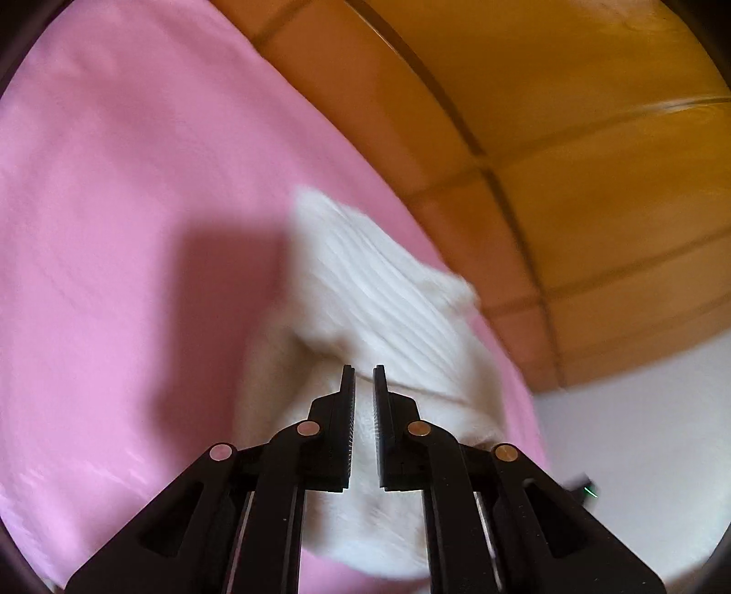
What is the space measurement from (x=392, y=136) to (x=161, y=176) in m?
0.33

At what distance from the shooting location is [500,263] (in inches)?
20.54

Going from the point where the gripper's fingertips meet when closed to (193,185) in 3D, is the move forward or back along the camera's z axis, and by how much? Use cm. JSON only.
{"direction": "forward", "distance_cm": 3.4}

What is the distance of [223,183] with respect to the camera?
183 mm

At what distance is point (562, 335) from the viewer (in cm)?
64.9

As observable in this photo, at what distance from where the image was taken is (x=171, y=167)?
0.495 ft

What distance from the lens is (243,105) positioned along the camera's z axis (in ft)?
0.70

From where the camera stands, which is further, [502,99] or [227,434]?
[502,99]

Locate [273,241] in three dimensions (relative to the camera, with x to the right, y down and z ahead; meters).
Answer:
(-0.072, -0.051, 0.209)

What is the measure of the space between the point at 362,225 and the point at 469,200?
0.25 metres

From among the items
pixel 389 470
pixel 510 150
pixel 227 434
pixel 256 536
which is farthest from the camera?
pixel 510 150

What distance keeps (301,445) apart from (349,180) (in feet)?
1.08

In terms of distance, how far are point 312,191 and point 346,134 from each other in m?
0.19

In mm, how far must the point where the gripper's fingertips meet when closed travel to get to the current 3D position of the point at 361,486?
79

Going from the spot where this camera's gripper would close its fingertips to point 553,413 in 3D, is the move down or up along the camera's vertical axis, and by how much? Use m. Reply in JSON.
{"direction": "down", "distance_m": 0.420}

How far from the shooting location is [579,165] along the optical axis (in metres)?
0.30

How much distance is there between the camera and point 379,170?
1.355ft

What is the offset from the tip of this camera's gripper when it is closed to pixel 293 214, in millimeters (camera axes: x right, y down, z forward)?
(-63, -115, 101)

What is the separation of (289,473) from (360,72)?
1.380ft

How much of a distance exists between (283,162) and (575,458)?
1.30 meters

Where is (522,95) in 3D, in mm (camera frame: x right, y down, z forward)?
(216, -289, 259)

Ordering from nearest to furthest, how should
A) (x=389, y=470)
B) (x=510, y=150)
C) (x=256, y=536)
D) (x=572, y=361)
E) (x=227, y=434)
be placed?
(x=256, y=536), (x=389, y=470), (x=227, y=434), (x=510, y=150), (x=572, y=361)

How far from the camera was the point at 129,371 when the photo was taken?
10.4cm

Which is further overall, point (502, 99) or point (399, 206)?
point (399, 206)

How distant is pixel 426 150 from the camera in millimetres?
373

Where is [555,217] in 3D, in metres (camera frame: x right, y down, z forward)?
(0.336, -0.157, 0.398)

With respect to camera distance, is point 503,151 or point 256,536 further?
point 503,151
